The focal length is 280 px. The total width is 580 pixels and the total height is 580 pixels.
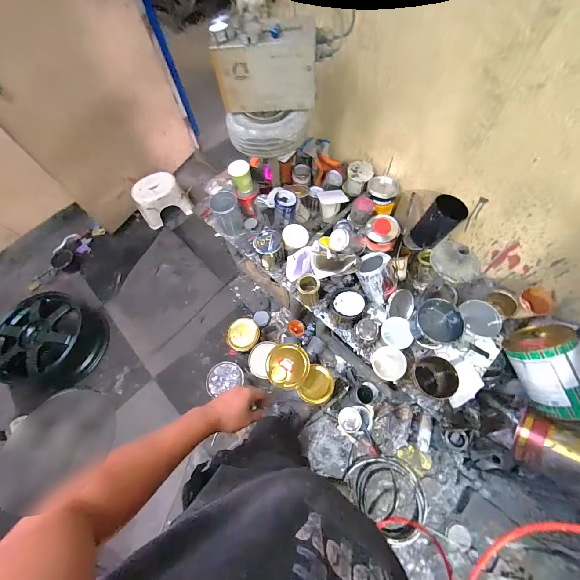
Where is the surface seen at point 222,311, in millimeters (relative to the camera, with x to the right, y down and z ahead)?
(-405, 127, 1648)

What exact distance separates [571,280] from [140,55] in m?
2.411

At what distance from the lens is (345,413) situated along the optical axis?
1247 mm

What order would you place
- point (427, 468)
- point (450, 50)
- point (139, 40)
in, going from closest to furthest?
point (450, 50)
point (427, 468)
point (139, 40)

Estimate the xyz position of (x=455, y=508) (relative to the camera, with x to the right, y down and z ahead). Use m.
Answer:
(0.706, 0.931, 1.180)

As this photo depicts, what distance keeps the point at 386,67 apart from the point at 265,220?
2.029ft

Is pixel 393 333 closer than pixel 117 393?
Yes

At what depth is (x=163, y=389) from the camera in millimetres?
1479

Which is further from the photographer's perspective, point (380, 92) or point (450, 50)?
point (380, 92)

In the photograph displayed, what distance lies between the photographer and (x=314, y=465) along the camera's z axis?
1.250 m

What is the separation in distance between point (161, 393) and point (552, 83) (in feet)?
5.940

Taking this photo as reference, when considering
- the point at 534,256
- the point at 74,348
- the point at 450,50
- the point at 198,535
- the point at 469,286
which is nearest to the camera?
the point at 198,535

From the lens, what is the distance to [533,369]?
2.517ft

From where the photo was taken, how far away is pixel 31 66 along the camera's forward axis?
1.326 m

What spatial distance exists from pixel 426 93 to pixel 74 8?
1817mm

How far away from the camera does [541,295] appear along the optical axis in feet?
2.729

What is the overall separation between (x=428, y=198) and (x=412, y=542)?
1.352m

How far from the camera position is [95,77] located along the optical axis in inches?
61.81

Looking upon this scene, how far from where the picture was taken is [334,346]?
4.637 feet

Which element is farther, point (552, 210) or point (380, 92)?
point (380, 92)

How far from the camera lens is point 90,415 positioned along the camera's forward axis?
1.553m

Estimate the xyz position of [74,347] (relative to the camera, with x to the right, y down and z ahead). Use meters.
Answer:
(-1.118, 0.298, 1.437)

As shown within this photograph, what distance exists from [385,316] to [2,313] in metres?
2.420
